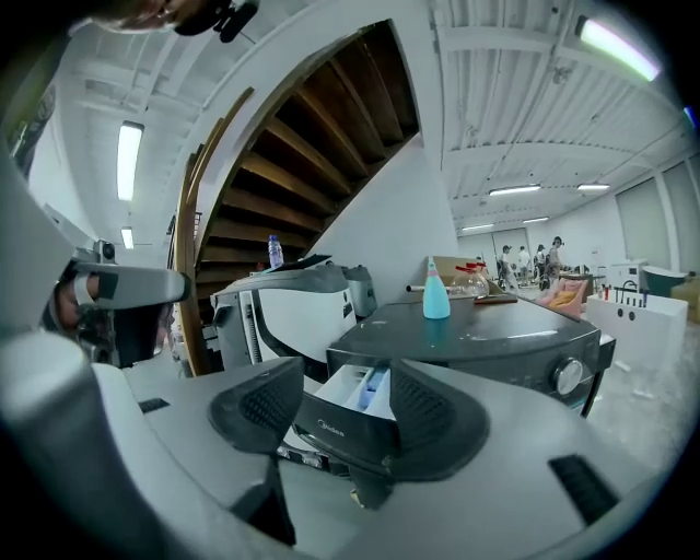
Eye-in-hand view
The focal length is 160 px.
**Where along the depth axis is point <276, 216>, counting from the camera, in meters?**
1.340

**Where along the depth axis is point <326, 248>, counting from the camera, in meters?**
2.007

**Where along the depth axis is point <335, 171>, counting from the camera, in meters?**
1.435

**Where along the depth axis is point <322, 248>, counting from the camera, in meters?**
2.025

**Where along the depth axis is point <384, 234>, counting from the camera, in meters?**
1.764

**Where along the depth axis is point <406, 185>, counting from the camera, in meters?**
1.648

